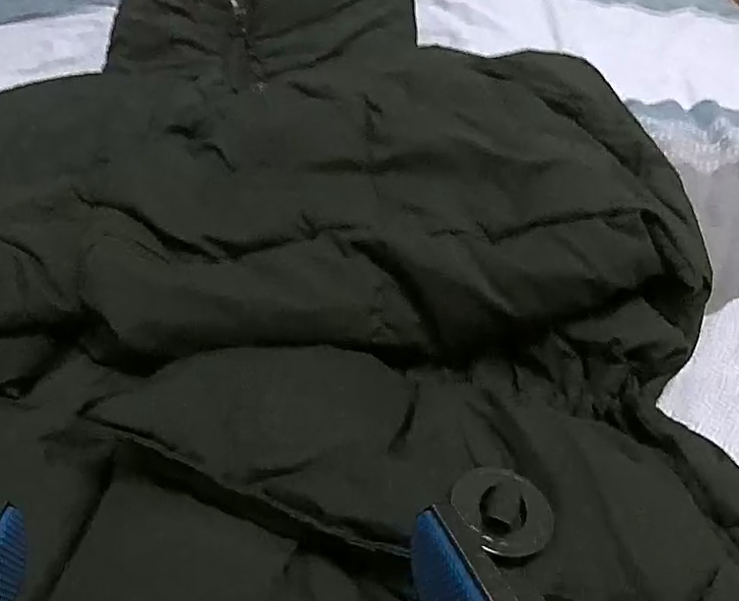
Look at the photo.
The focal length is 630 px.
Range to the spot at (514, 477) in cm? Approx. 15.9cm.
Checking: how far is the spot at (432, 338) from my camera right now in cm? Approx. 22.5cm.
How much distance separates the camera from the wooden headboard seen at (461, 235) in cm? I can't find the wooden headboard in this picture.
